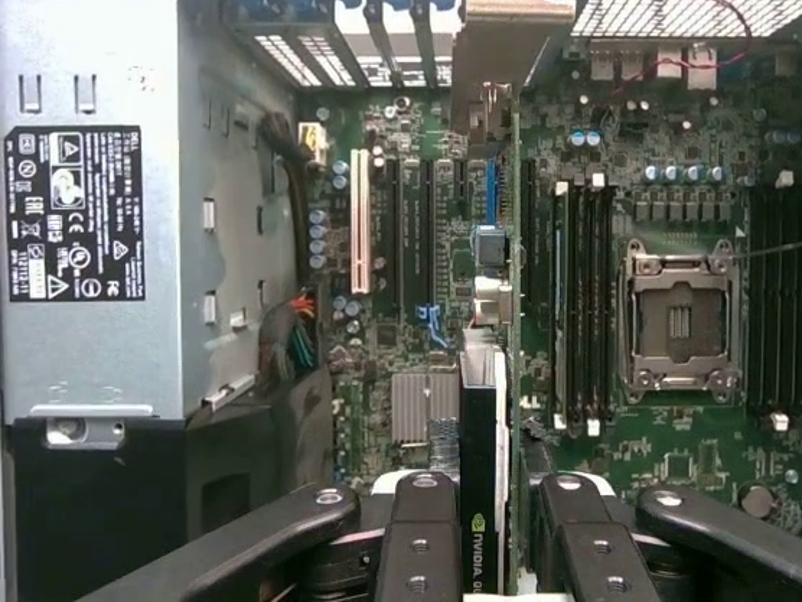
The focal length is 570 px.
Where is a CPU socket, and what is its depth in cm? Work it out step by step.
Position in the image: (681, 312)
Edge pixels: (680, 254), (680, 390)
Apparent span = 390 - 254 = 136 px
True span ≈ 8.4 cm
Depth = focal length × true span / apparent span = 570 × 8.4 / 136 = 35.2 cm
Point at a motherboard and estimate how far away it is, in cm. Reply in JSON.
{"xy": [661, 201], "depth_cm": 35.2}
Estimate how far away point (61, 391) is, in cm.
20.8
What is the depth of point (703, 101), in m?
0.350
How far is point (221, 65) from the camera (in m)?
0.243
